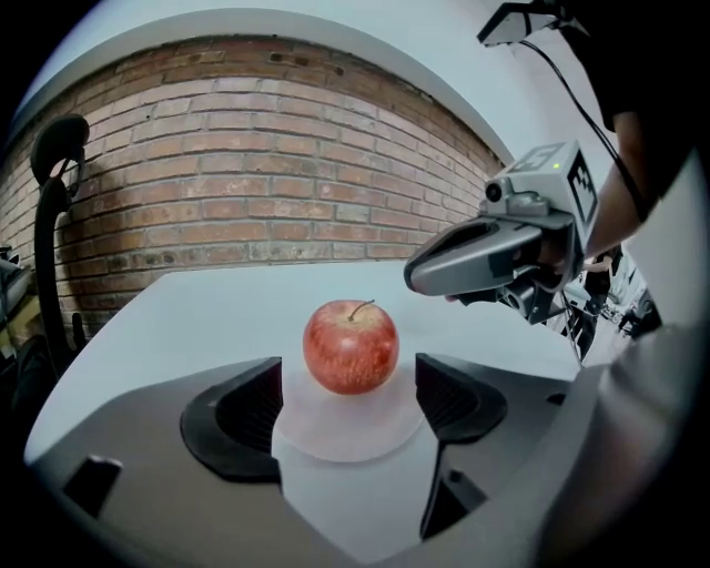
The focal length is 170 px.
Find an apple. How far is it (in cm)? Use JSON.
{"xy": [351, 342], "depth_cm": 10.5}
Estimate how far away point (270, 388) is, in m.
0.07
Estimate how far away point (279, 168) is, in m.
0.37
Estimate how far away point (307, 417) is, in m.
0.12
